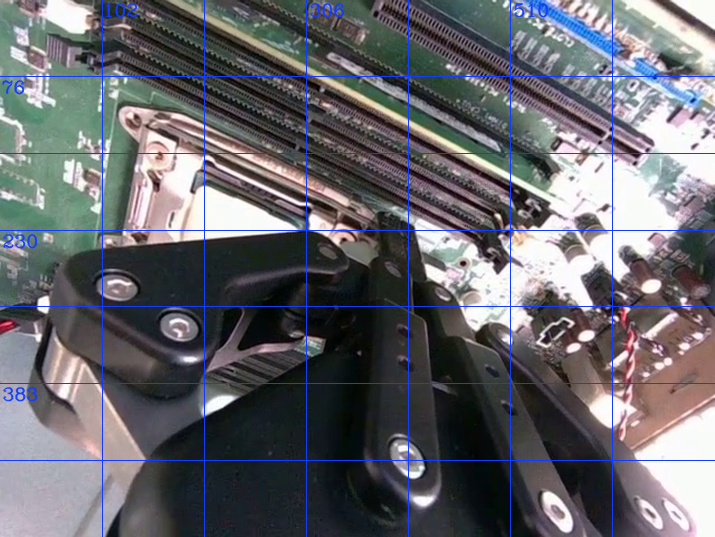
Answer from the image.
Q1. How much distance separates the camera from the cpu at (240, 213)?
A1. Approximately 6.1 in

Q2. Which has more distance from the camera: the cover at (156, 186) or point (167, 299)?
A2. The cover at (156, 186)

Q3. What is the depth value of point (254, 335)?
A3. Approximately 4.2 in

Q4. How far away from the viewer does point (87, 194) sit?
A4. Approximately 6.5 in

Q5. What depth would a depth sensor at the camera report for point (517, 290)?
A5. Approximately 6.7 in

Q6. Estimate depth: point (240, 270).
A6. Approximately 3.6 in

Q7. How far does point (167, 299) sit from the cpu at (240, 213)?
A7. Approximately 3.3 in

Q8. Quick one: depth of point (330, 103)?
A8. Approximately 5.3 in

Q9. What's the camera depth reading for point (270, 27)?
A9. Approximately 4.5 in

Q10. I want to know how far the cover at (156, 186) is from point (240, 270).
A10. Approximately 3.4 in

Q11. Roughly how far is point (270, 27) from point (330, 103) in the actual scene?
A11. Approximately 1.1 in

